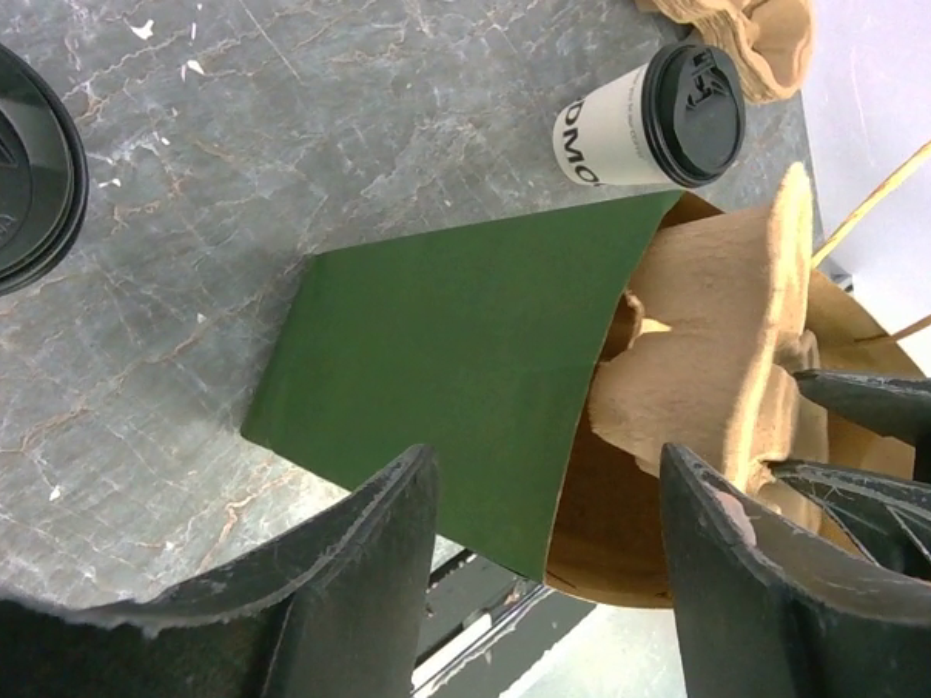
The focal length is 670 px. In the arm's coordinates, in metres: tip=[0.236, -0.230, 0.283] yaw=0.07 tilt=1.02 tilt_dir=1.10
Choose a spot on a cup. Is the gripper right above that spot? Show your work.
Cup: at (651, 131)
Going straight down, the gripper lands at: (224, 385)
Gap right in the picture ≈ 0.221 m
Gap up in the picture ≈ 0.149 m
Picture right, in the arm's axes = (cos(yaw), sin(yaw)) = (cos(0.07), sin(0.07)) = (0.998, 0.070)
Picture up, in the arm's axes = (-sin(yaw), cos(yaw)) = (-0.070, 0.998)
Move = gap right * picture right + gap up * picture up = 0.221 * (0.998, 0.070) + 0.149 * (-0.070, 0.998) = (0.210, 0.164) m
Goal = tip + move = (0.236, -0.230) + (0.210, 0.164) = (0.446, -0.066) m
Length of the move = sqrt(0.210^2 + 0.164^2) = 0.266 m
Lined up (within 0.02 m)? 0.266 >= 0.02, so no
